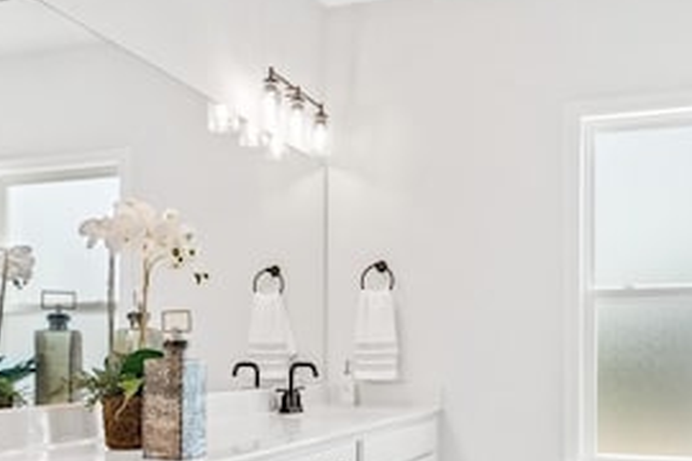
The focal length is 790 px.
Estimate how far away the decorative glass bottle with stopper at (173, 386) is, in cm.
175.3
